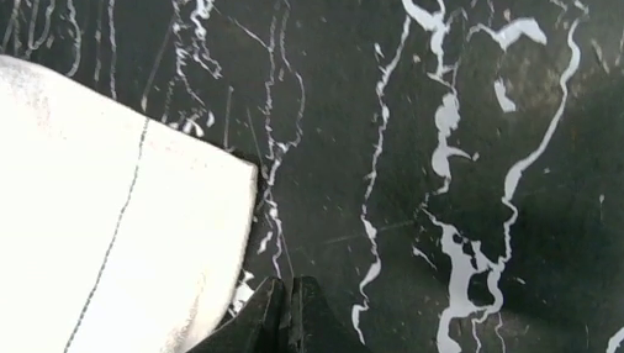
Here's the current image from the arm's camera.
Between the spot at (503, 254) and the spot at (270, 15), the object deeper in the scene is the spot at (270, 15).
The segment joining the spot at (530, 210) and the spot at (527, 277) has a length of 2.3 cm.
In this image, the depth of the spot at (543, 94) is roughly 17.6 cm.
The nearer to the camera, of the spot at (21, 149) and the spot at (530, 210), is the spot at (530, 210).
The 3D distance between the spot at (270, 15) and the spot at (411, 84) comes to 6.5 cm.
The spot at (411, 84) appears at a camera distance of 19.6 cm.
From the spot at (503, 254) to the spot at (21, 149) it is 24.4 cm.
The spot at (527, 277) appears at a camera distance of 18.2 cm.
